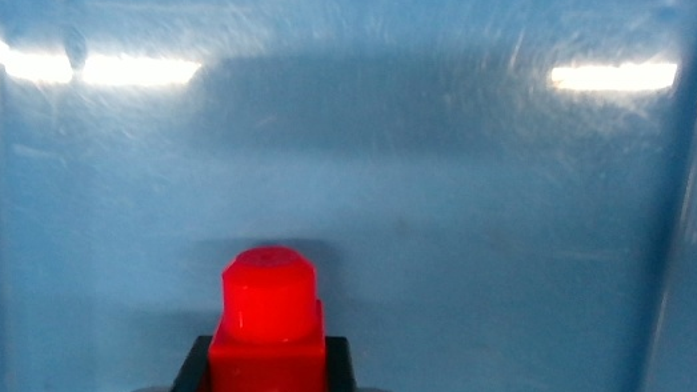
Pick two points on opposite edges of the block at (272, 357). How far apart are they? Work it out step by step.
True size ≈ 3.0 cm
Endpoints: (208, 360), (325, 356)
Size in pixels = √((325 − 208)² + (360 − 356)²) = 117 px
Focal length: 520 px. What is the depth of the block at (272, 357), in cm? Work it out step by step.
Distance from the camera = focal length × true size / size in pixels = 520 × 3.0 / 117 = 13.3 cm
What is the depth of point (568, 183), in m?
0.160
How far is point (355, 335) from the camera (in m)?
0.171
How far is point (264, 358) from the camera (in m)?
0.132
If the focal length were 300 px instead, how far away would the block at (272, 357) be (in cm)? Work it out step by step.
Distance from the camera = focal length × true size / size in pixels = 300 × 3.0 / 117 = 7.7 cm
